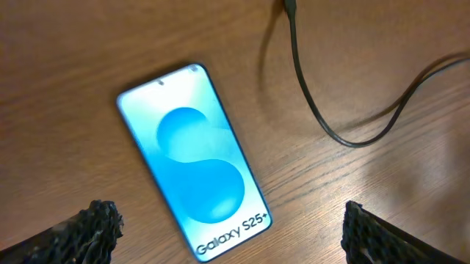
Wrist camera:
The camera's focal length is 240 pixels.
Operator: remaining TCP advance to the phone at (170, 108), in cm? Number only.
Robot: 10.7
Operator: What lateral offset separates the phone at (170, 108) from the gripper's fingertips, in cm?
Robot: left 5.1
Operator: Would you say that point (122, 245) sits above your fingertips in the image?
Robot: no
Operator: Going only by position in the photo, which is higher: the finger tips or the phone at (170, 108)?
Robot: the phone at (170, 108)
